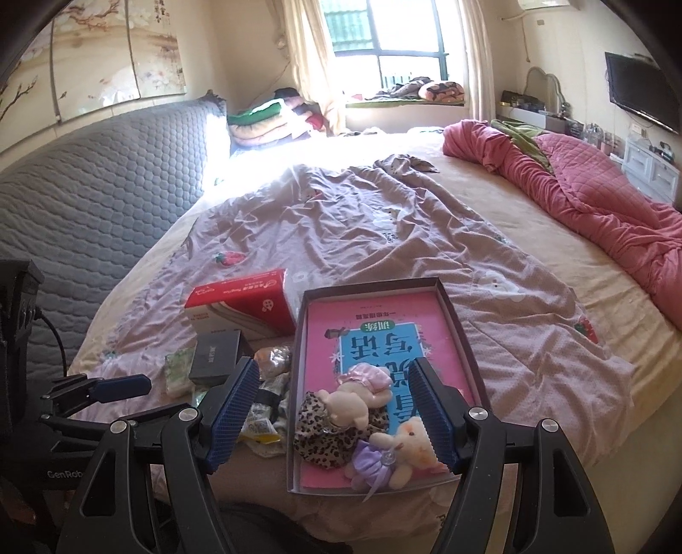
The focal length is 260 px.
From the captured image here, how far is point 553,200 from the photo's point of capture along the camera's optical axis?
552 millimetres

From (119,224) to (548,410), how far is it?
3.831 ft

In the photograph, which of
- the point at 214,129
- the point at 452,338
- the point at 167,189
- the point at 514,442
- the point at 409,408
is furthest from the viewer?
the point at 214,129

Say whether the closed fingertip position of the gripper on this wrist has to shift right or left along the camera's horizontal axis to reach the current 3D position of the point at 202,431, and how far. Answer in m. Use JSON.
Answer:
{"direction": "left", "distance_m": 0.045}

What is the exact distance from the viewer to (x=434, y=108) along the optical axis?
2264mm

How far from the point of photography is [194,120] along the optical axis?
114.1 centimetres

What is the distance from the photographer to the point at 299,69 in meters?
1.885

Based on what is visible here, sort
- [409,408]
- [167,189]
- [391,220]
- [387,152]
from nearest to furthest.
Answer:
[409,408]
[391,220]
[167,189]
[387,152]

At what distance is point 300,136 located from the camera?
5.617ft

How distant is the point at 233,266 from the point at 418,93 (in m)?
3.057

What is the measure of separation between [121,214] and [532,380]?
1157 millimetres

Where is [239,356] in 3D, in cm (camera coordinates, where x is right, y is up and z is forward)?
(-12.9, -8.7, 32.9)

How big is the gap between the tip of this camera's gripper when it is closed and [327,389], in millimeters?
213

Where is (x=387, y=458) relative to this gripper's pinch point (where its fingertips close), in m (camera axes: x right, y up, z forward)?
(0.049, -0.127, 0.088)

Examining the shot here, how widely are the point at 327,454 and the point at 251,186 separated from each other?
3.526 ft

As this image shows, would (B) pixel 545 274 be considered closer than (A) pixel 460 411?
No

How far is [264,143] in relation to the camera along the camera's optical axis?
1.674 meters

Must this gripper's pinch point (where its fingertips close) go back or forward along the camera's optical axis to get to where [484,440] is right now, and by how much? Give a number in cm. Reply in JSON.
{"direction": "back", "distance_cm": 6.7}

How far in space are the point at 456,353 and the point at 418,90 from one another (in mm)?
3233

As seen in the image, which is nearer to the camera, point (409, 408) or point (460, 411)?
point (460, 411)

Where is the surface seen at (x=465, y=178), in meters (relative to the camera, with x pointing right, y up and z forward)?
(0.471, 0.415, 0.815)

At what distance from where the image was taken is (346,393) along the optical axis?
0.261 meters

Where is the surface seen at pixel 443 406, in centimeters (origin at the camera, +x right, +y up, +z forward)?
(3.8, -4.0, 8.1)

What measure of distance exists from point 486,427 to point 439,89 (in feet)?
10.691

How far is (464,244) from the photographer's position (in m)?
0.505

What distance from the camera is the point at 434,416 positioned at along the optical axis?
0.084 metres

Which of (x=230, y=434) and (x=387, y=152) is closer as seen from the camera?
(x=230, y=434)
